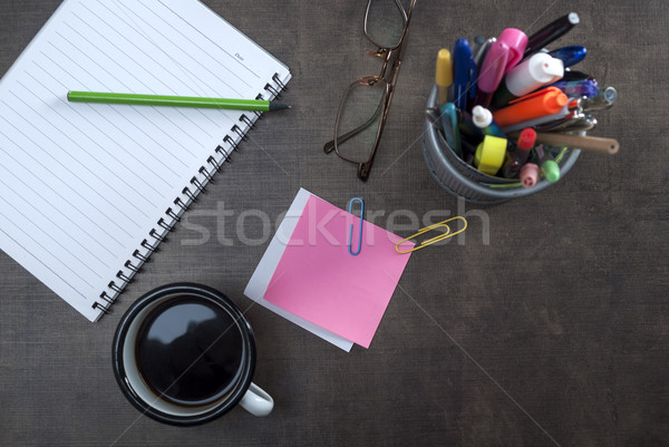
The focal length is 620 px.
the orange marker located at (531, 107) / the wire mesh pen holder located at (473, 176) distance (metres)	0.05
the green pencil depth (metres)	0.40
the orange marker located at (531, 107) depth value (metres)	0.32
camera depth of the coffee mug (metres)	0.37
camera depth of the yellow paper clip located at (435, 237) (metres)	0.41
